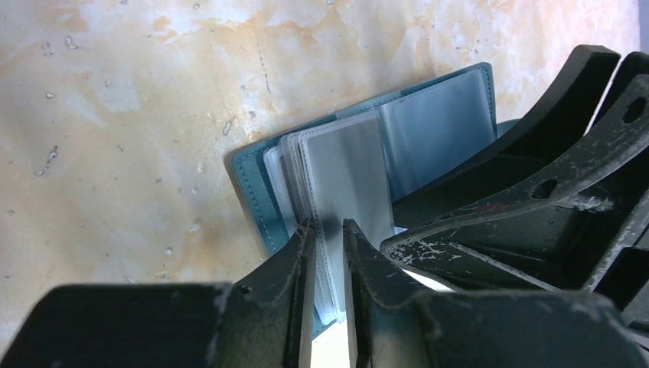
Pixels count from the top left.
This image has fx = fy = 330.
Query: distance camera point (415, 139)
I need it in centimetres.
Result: 18.5 centimetres.
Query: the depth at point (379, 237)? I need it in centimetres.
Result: 18.0 centimetres.
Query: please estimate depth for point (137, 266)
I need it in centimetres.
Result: 12.7 centimetres.
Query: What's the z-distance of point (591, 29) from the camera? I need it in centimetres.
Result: 33.2 centimetres.
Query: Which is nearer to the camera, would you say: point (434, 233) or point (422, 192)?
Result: Point (434, 233).
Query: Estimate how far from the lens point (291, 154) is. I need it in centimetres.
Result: 14.4 centimetres.
